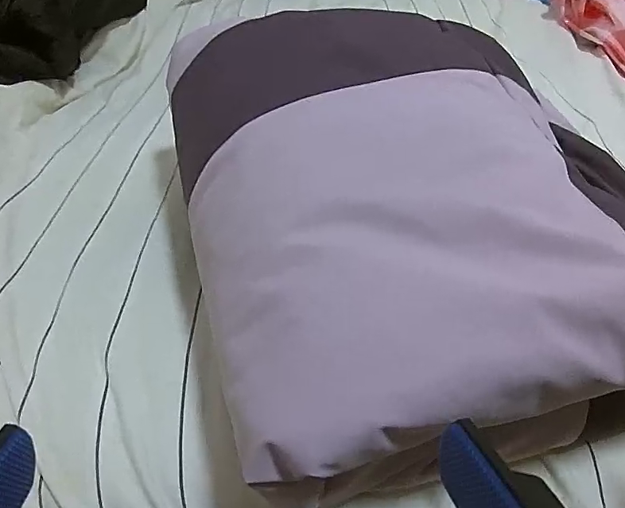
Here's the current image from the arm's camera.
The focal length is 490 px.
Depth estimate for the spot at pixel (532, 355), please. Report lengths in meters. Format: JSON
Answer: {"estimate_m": 0.161}
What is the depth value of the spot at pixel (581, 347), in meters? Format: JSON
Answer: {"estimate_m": 0.163}
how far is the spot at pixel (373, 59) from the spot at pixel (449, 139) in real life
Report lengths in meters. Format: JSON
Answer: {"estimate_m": 0.086}
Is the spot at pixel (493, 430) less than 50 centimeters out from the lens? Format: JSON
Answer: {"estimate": true}
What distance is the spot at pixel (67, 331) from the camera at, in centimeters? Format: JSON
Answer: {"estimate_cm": 30.1}
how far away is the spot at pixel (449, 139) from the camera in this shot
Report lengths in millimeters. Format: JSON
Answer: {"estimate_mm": 227}
